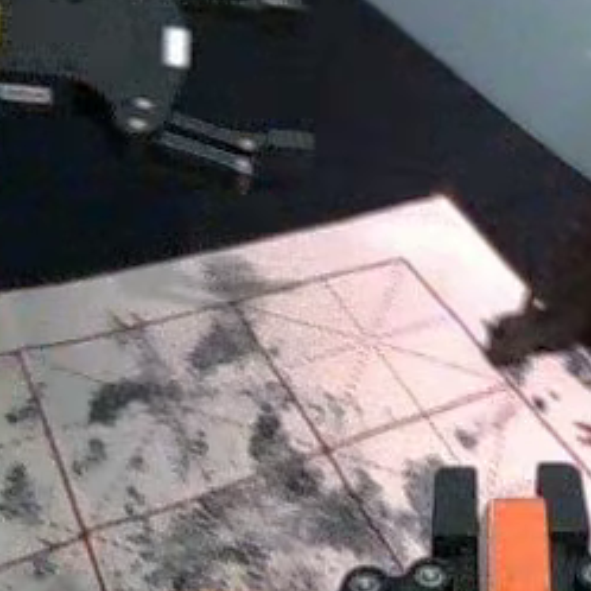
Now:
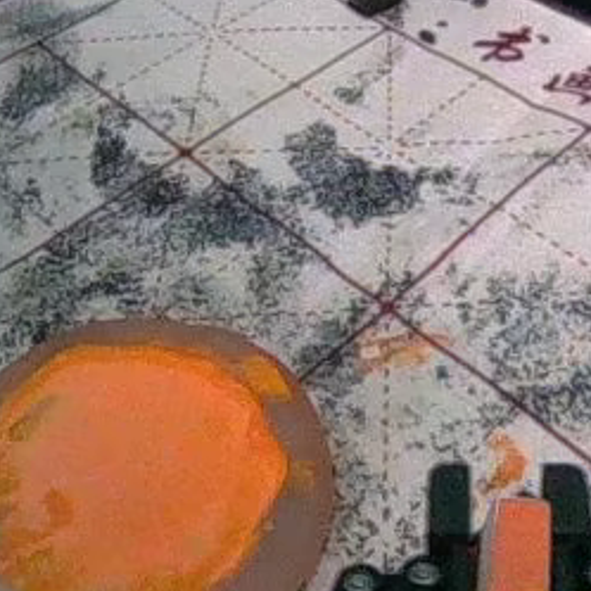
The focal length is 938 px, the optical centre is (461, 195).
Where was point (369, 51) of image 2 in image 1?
[491, 402]
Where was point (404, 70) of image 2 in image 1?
[515, 430]
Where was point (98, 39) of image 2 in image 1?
[280, 315]
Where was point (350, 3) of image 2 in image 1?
[484, 349]
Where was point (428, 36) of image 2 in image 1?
[540, 403]
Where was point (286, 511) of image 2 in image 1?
out of view
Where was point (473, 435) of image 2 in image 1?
out of view
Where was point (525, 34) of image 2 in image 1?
out of view
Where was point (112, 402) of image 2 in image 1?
out of view
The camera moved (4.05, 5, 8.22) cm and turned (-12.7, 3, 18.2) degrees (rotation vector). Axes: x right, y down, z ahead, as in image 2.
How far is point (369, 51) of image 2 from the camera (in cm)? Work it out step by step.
Match in image 1: (491, 402)
Lens distortion: small
Corrected for the turn = (491, 402) rotated by (12.7, -3, -18.2) degrees = (472, 183)
Shift in y = 183 - 51 = 132 px
Pixels from centre = 183 - 195 = -12 px
Depth = (focal length · move down - pixels from centre · move ahead) / shift = (938 · 5 - (-12) · 8.22) / 132 = (4690 - (-98.64)) / 132 = 4788.64 / 132 = 36.3 cm
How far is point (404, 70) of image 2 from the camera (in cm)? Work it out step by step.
Match in image 1: (515, 430)
Lens distortion: small
Corrected for the turn = (515, 430) rotated by (12.7, -3, -18.2) degrees = (502, 200)
Shift in y = 200 - 70 = 130 px
Pixels from centre = 200 - 195 = 5 px
Depth = (focal length · move down - pixels from centre · move ahead) / shift = (938 · 5 - 5 · 8.22) / 130 = (4690 - 41.1) / 130 = 4648.9 / 130 = 35.8 cm
